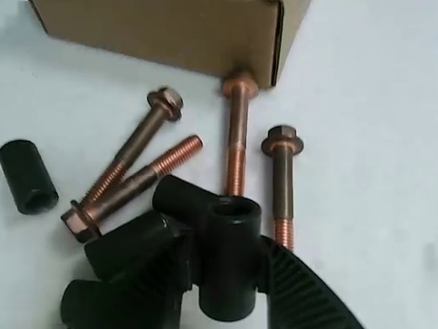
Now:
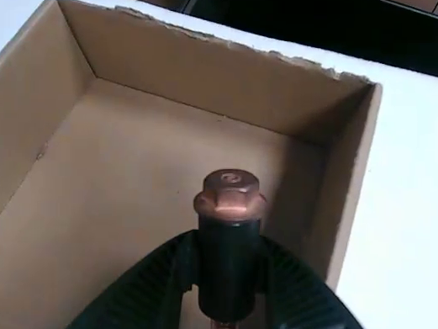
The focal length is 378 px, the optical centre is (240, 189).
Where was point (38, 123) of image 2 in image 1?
out of view
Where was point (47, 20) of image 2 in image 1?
out of view
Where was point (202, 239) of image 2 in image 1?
on the gripper
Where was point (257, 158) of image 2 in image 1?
out of view
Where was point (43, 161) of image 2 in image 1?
out of view
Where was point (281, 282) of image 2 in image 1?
on the gripper
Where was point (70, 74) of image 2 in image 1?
out of view
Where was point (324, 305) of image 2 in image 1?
on the gripper
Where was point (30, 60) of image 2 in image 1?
out of view
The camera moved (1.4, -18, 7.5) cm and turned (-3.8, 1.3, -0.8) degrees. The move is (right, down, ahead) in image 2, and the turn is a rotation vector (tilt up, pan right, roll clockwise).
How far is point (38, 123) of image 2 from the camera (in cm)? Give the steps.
Same point in image 1: out of view, so can't triangulate
Depth by eye ≈ 19.8 cm
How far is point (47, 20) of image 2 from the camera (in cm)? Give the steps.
Same point in image 1: out of view, so can't triangulate
Depth by eye ≈ 18.5 cm
